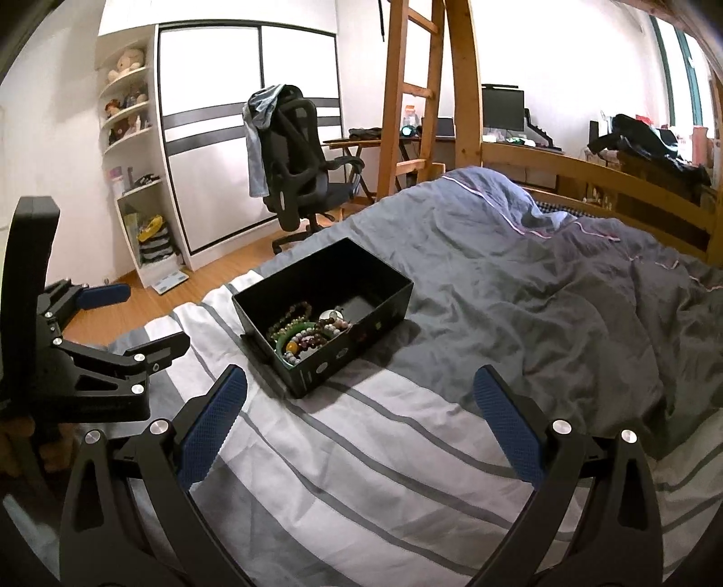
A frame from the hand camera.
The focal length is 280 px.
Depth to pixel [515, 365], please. 26.8 cm
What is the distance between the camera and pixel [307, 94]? 207.6 cm
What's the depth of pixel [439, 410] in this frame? 24.5 cm
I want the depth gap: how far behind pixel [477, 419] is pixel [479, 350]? 6.0 cm
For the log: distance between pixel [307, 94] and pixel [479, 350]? 267.7 cm
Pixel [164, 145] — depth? 133.8 cm
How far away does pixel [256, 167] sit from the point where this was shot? 129.9 cm
